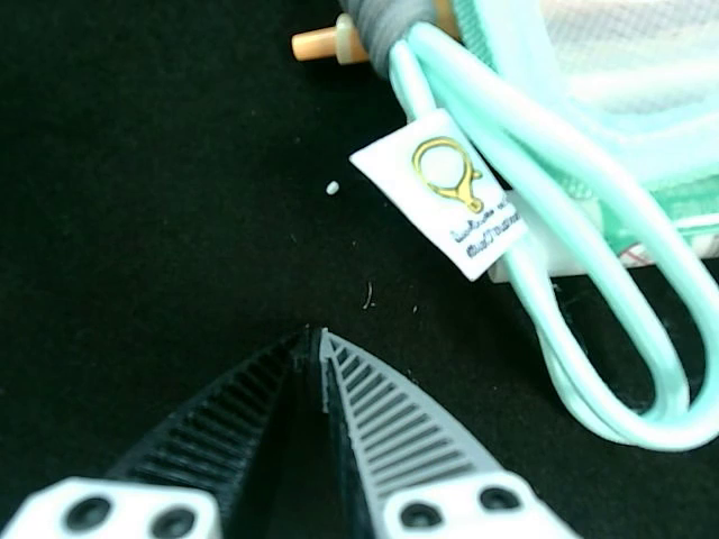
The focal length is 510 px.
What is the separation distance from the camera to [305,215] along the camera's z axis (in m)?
0.152

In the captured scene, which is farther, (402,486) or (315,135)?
(315,135)

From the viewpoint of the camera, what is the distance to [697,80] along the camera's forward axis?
0.125 meters

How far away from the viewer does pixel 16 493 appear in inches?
6.03

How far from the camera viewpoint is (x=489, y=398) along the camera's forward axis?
0.150 m

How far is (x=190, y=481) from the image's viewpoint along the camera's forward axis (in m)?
0.086

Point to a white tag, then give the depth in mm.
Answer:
(449, 197), 119 mm

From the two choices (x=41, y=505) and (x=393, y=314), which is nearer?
(x=41, y=505)

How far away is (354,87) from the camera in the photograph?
0.495ft

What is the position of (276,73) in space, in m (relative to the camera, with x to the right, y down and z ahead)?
(-0.025, -0.059, 0.152)

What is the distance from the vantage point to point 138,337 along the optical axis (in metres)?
0.153

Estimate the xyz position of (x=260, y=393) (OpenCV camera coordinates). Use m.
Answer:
(-0.022, 0.027, 0.112)

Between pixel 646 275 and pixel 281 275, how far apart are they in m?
0.106

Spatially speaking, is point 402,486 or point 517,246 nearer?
point 402,486

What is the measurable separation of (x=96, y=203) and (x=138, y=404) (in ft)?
0.202

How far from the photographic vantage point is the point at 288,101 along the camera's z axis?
152mm

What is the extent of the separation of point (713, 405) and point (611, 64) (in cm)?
8.7

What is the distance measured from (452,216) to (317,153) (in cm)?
5.3
